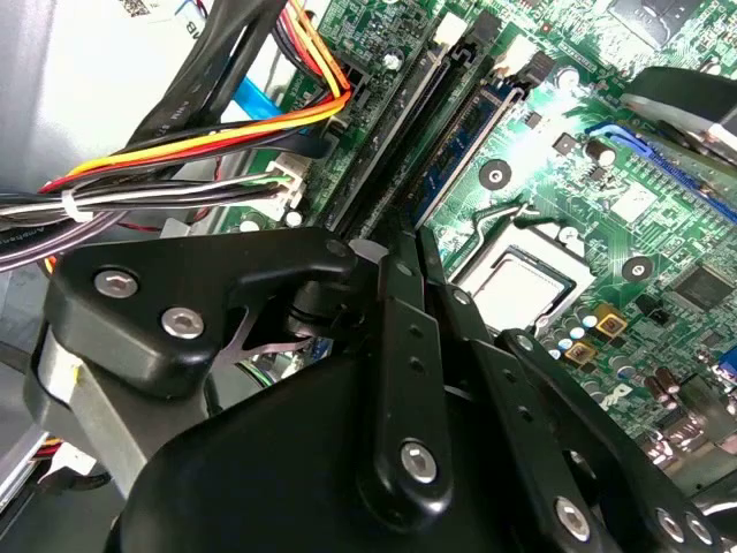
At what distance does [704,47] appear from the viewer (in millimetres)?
144

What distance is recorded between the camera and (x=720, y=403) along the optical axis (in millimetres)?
203

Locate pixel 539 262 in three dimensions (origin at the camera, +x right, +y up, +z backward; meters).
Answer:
(0.070, 0.004, -0.184)

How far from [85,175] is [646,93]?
15.0 centimetres

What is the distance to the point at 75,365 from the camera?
0.242ft

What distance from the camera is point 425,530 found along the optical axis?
0.063 m

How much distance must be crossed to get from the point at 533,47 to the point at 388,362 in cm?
10.4

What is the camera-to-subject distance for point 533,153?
6.49 inches

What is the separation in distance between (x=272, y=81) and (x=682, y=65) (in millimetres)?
138

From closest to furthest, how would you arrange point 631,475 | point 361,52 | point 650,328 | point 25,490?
1. point 631,475
2. point 361,52
3. point 25,490
4. point 650,328

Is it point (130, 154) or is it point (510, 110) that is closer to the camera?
point (130, 154)

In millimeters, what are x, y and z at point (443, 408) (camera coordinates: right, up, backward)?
(13, -23, -79)

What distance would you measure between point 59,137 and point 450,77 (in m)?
0.161

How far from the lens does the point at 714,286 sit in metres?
0.187

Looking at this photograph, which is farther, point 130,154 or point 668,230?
point 668,230

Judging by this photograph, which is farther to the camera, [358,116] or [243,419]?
[358,116]

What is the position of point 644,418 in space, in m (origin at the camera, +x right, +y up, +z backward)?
(0.142, -0.075, -0.231)

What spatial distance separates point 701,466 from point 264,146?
0.237 m

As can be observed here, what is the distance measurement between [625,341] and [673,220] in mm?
60

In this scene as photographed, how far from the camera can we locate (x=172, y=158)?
0.119 meters

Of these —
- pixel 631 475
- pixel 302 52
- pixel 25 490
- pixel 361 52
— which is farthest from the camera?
pixel 25 490

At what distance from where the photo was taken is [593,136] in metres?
0.161

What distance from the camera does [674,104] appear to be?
0.106 metres
